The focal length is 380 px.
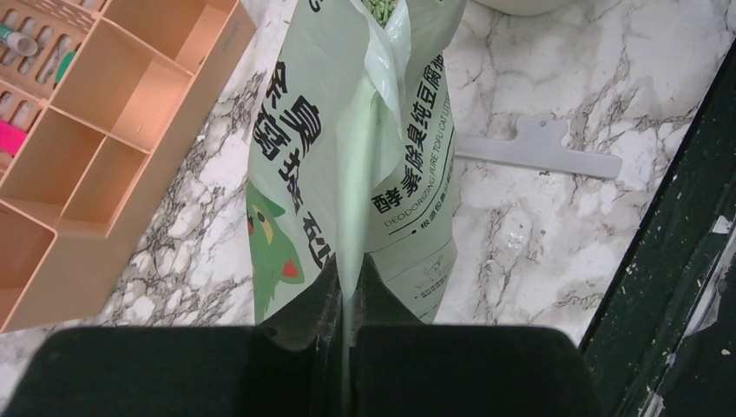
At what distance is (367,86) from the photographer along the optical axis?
130 millimetres

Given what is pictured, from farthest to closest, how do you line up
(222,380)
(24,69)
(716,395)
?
(24,69) > (716,395) > (222,380)

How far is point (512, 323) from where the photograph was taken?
0.329 m

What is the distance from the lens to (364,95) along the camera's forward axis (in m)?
0.129

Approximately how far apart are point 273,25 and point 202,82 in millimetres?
96

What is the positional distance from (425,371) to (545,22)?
414 mm

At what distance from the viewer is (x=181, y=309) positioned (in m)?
0.351

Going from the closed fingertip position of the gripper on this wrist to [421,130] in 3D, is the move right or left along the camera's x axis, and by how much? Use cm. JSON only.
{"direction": "right", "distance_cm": 3.1}

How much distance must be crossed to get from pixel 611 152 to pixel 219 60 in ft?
1.219

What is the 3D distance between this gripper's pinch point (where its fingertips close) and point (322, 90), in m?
0.073

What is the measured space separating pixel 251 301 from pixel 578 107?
13.85 inches

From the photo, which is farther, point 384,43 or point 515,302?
point 515,302

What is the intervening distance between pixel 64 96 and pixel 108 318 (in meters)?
0.202

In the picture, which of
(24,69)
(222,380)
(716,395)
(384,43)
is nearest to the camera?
(222,380)

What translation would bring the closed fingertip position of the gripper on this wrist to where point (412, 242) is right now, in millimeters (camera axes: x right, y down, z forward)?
(29, -3, 52)

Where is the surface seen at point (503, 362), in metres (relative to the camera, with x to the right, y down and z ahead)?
(0.011, 0.013, 0.032)

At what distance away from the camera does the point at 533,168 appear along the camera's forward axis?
33.9 cm

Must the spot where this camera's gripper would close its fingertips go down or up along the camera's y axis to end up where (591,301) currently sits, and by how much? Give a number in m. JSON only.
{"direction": "down", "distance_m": 0.058}

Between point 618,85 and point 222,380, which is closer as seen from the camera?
point 222,380

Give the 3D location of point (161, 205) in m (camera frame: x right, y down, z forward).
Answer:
(-0.205, -0.007, 0.364)

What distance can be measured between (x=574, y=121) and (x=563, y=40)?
0.080 meters

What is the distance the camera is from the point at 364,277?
11.2 cm

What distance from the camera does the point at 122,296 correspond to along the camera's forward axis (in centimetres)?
35.7

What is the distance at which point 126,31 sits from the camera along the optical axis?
0.296m

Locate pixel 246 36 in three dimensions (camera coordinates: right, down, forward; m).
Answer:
(-0.124, -0.175, 0.370)

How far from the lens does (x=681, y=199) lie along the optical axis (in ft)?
1.080

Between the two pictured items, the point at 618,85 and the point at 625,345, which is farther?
the point at 618,85
